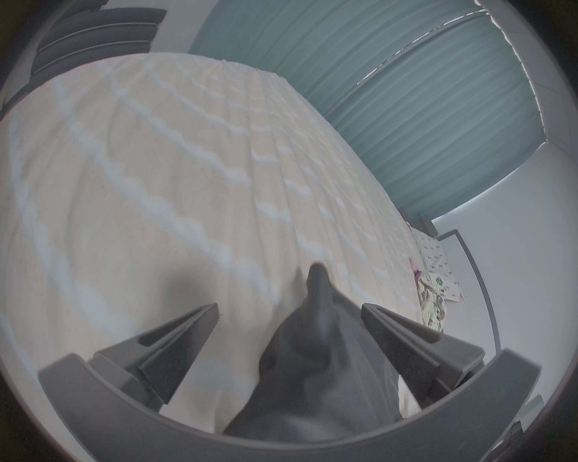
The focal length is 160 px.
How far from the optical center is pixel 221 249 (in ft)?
0.353

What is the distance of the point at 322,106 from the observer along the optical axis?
1094 mm

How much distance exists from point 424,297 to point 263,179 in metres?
0.749

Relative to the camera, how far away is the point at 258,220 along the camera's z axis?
0.141m

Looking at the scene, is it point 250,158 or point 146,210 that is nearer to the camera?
point 146,210

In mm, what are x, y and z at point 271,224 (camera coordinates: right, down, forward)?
(-17, -6, 148)

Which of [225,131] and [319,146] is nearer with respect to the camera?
[225,131]

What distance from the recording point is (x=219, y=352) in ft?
0.249

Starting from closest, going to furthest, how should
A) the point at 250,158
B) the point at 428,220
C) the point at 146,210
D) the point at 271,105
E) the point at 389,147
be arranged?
the point at 146,210 < the point at 250,158 < the point at 271,105 < the point at 389,147 < the point at 428,220

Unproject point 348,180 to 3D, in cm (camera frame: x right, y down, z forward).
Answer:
(16.7, -14.2, 41.1)

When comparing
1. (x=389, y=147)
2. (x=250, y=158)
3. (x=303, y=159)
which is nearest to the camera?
(x=250, y=158)

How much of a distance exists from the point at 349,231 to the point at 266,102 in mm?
362

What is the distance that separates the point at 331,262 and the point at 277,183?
4.56 inches

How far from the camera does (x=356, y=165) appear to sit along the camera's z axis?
0.695 m

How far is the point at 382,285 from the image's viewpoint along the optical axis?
0.271 meters

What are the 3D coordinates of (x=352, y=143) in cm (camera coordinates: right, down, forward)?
(58.4, -80.5, 124.7)

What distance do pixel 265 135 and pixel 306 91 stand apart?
4.391ft

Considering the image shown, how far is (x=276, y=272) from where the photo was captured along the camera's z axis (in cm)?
12.9

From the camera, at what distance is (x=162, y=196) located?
9.3cm

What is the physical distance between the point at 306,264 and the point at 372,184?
79.1 centimetres

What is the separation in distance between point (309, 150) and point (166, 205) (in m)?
0.309

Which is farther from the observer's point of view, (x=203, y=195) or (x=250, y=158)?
(x=250, y=158)

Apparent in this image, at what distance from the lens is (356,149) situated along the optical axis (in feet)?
4.177
